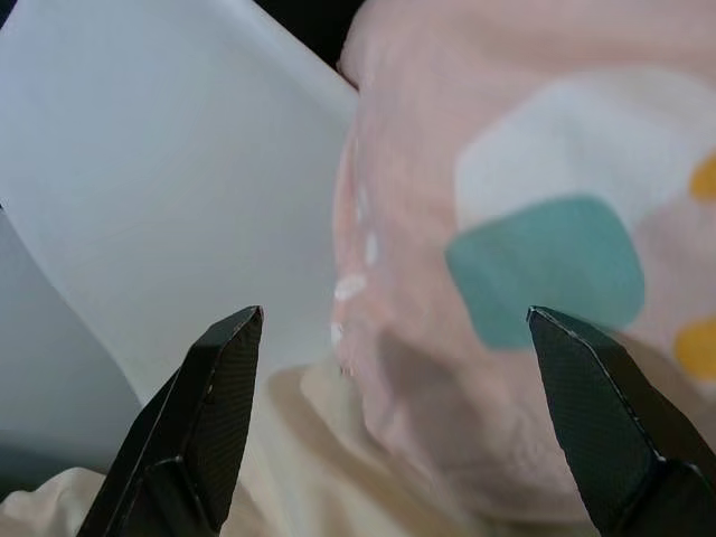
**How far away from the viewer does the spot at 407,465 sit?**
15.8 cm

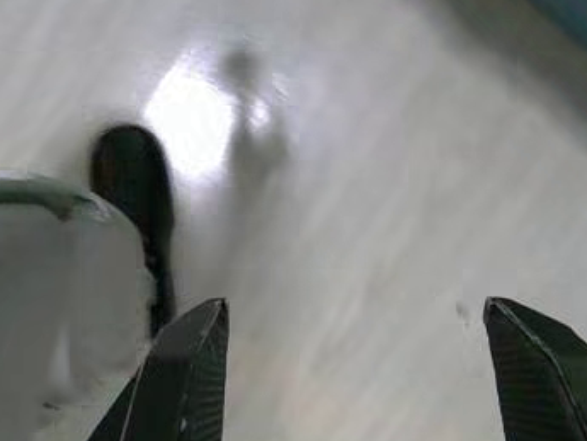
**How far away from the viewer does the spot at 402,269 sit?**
64.3 cm

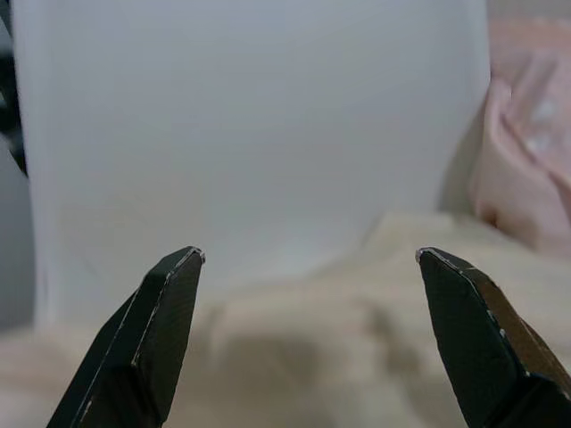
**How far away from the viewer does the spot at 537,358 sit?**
6.6 cm

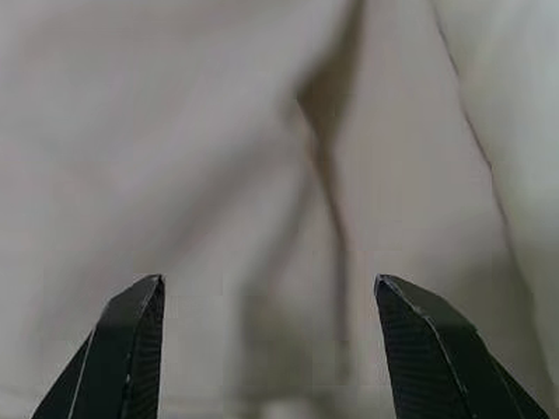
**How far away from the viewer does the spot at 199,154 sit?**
16.2 cm

